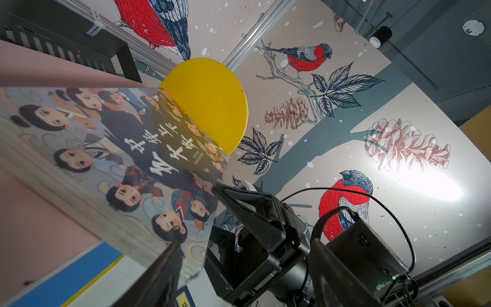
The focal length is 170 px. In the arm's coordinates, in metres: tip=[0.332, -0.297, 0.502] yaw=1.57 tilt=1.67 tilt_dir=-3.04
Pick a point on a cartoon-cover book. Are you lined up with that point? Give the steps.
Cartoon-cover book: at (120, 139)
Where the gripper would land if it went straight down: (182, 301)
Error right in the image ≈ -0.106 m
Error up in the image ≈ 0.081 m
Image right, in the arm's axes = (cos(yaw), sin(yaw)) = (cos(1.57), sin(1.57)) = (0.001, 1.000)
Image up, in the arm's axes = (-sin(yaw), cos(yaw)) = (-1.000, 0.001)
Move = error right * image right + error up * image up = -0.106 * (0.001, 1.000) + 0.081 * (-1.000, 0.001) = (-0.081, -0.106) m
New position = tip + move = (0.332, -0.297) + (-0.081, -0.106) = (0.251, -0.403) m
Distance to move = sqrt((-0.081)^2 + (-0.106)^2) = 0.133 m
Lined up (within 0.02 m)? 0.133 >= 0.02, so no
